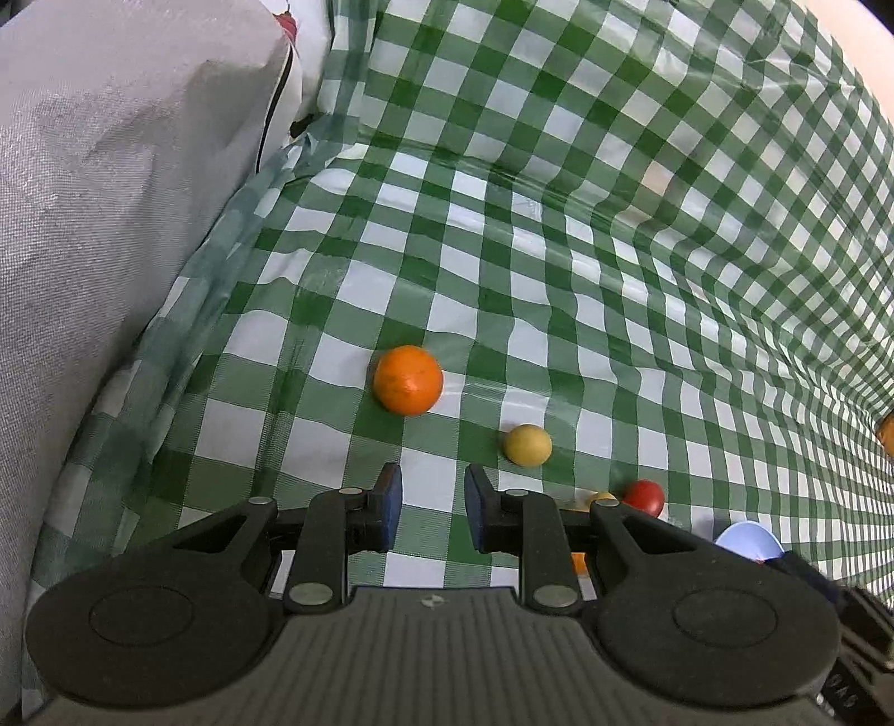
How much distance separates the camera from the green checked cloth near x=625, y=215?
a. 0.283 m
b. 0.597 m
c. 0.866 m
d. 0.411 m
d.
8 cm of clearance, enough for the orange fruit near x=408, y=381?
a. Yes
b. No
a.
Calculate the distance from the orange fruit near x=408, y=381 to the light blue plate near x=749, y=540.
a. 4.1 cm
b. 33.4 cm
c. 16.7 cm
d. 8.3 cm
b.
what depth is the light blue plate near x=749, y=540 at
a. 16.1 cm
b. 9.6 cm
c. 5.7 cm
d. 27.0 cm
d.
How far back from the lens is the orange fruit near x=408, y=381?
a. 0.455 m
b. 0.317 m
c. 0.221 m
c.
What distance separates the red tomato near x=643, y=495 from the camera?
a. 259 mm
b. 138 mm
a.
